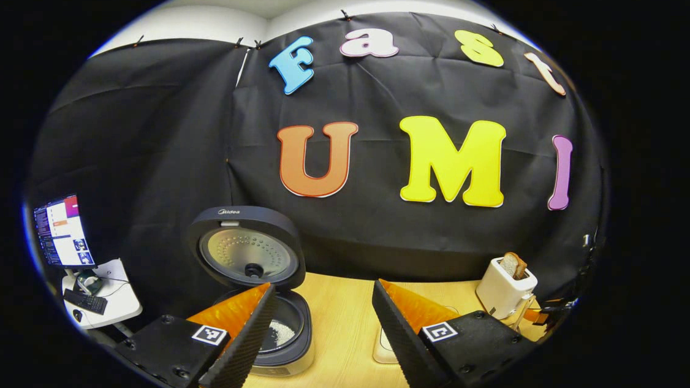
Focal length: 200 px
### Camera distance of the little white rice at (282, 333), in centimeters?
32.4 cm

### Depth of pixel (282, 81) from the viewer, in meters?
0.707 m

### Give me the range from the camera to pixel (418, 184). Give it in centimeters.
55.1 cm

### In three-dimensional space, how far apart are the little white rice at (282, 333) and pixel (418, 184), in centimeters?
58.4 cm

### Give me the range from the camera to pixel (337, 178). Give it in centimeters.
64.5 cm

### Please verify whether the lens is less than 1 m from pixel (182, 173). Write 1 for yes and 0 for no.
1

